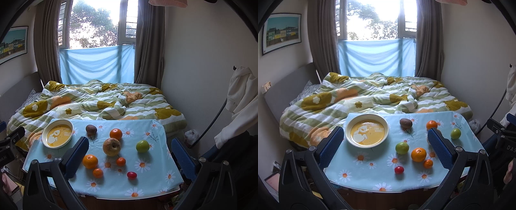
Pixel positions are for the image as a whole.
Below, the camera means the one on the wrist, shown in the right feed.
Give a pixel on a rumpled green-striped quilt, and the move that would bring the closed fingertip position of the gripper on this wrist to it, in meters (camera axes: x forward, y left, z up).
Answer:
(371, 95), offset (0.869, 0.155, 0.067)

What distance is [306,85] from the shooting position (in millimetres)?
1049

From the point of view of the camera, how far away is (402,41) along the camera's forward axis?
1410 millimetres

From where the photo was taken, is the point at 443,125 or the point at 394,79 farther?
the point at 394,79

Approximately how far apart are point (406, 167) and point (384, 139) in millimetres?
137

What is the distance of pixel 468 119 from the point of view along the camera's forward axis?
63.2 centimetres

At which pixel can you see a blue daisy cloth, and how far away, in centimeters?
[371, 174], 27.1 centimeters

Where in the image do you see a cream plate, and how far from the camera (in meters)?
[348, 127], 0.427 meters

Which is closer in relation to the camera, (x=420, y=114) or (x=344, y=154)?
(x=344, y=154)

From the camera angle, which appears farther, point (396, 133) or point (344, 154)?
point (396, 133)

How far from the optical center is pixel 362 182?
0.24 metres

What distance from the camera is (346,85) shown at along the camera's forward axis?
1.01 metres

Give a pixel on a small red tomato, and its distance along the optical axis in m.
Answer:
(399,170), 0.266 m

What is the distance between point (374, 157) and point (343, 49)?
1.62 m

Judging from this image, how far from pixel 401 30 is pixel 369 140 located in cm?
160.7

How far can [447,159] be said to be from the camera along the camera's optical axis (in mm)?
62

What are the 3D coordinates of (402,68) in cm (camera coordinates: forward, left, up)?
(165.7, -28.8, 52.6)

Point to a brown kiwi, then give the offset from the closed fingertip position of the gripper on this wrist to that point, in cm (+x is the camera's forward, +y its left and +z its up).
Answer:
[405,123], offset (31.5, -9.0, -7.9)

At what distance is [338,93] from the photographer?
35.49 inches

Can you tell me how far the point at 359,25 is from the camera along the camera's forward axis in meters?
1.25

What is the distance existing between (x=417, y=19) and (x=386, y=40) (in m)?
0.61

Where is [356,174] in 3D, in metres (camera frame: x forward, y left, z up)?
(0.268, 0.106, -0.268)

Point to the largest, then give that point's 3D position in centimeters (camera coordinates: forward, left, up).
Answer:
[418,154], at (29.2, -11.2, -19.4)
